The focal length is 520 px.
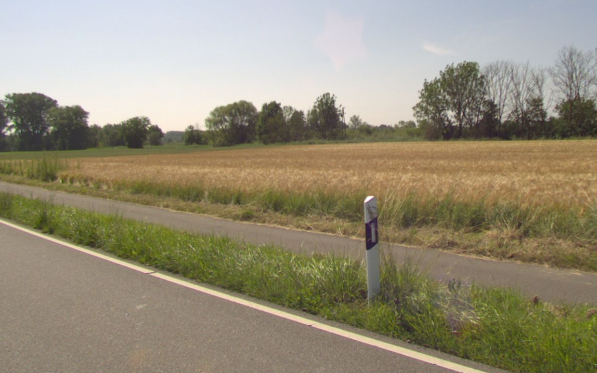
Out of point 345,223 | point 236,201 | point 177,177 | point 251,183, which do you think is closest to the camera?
point 345,223

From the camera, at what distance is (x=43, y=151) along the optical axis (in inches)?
1064

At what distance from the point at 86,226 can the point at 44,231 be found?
61.2 inches

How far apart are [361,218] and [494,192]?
3.19 m

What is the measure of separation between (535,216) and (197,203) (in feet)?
32.4

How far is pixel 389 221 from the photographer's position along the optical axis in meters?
10.7

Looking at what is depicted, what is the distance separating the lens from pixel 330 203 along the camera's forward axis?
12106 mm

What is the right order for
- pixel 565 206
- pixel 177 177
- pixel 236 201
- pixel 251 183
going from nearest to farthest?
pixel 565 206, pixel 236 201, pixel 251 183, pixel 177 177

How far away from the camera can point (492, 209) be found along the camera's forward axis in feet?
30.9

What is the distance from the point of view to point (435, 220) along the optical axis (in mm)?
9970

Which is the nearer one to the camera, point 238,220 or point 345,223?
point 345,223

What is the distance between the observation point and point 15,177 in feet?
104

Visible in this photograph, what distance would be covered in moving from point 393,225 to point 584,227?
360cm

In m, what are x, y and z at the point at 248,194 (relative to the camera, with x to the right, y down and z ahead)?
(-1.38, 0.21, 14.70)

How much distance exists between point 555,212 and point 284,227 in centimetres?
544

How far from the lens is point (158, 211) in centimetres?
1503

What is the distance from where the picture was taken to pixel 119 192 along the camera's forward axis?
20.5 metres

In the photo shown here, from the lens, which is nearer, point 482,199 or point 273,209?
point 482,199

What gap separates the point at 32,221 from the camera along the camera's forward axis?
11.5 m

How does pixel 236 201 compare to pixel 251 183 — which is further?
pixel 251 183

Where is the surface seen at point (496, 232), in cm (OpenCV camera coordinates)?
(344, 78, 886)

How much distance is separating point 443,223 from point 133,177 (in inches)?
668

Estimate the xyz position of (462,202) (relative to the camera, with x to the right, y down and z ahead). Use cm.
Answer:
(317, 31, 986)
